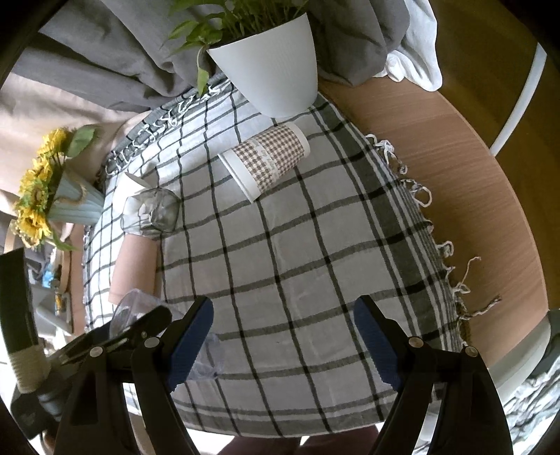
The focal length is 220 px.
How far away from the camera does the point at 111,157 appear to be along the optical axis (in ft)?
1.340

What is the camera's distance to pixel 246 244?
25.8 cm

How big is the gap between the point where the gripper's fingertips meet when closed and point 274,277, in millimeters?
107

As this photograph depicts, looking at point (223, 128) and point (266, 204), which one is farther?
point (223, 128)

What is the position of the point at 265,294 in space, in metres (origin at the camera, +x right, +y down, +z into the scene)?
(-0.019, 0.060, 0.234)

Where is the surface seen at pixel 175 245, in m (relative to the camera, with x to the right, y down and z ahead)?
(-0.161, 0.008, 0.295)

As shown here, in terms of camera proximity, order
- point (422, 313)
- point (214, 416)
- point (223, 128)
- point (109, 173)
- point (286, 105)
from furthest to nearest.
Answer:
point (109, 173)
point (223, 128)
point (286, 105)
point (214, 416)
point (422, 313)

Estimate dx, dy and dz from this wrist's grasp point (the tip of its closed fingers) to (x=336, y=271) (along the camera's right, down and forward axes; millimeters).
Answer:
(54, -5, 88)

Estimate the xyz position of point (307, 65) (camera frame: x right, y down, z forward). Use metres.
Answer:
(0.033, -0.232, 0.214)

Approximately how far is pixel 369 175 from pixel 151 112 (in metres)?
0.510

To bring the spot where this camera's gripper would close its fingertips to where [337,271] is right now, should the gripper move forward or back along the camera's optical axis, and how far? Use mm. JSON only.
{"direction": "forward", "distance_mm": 87}

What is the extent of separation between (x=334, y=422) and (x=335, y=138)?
0.346 metres

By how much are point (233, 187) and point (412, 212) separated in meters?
0.230

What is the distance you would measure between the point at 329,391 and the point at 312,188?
231 mm

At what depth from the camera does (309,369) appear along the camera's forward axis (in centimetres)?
19.7

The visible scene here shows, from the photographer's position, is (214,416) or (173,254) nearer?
(214,416)

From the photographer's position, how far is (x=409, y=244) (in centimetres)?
19.8

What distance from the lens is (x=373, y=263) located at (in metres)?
0.207

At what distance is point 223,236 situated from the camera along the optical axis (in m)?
0.272

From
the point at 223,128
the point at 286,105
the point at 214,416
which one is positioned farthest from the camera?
the point at 223,128

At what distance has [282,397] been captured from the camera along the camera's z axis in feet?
0.640

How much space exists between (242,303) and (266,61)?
0.953 ft

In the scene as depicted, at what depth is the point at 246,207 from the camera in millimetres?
272

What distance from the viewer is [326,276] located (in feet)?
0.718

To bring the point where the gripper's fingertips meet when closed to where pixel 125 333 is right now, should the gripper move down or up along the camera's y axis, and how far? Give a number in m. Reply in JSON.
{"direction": "down", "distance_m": 0.028}

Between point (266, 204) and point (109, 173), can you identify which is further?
point (109, 173)

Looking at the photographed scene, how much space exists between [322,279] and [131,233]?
279 mm
